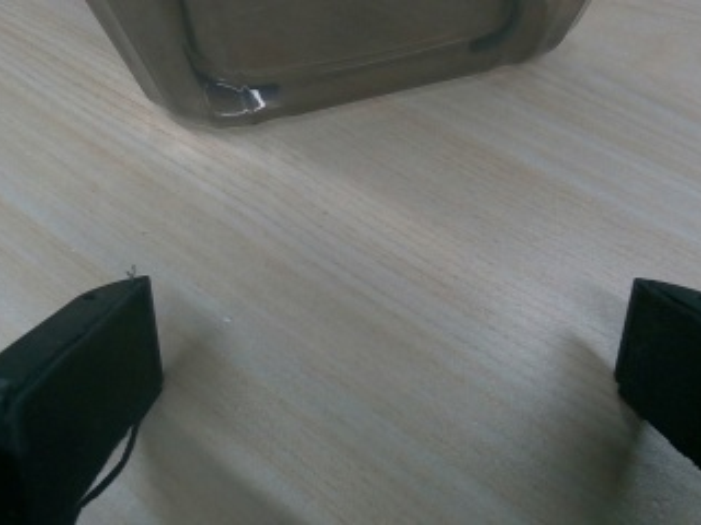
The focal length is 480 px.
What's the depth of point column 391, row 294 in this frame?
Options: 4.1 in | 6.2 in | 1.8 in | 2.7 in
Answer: 4.1 in
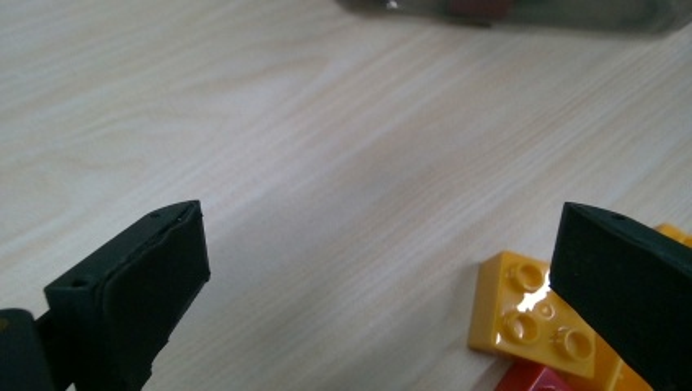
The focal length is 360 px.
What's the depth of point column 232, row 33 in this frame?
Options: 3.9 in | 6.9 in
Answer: 6.9 in
